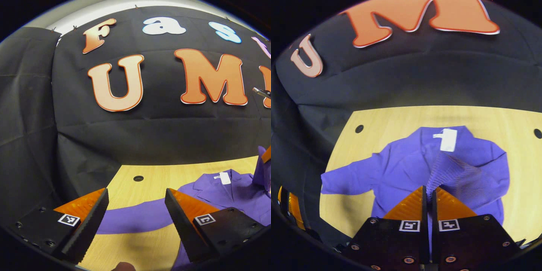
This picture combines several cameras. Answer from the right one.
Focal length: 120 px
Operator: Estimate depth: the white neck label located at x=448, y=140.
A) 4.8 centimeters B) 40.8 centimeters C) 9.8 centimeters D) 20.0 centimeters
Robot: B
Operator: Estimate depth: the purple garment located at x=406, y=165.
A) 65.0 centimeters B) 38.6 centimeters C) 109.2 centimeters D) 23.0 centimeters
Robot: B
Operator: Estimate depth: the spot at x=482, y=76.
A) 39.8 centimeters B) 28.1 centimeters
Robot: B
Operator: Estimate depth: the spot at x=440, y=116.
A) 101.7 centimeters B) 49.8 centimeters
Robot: B
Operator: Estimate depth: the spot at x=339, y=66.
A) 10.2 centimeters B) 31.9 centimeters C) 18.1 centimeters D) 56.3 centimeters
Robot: B
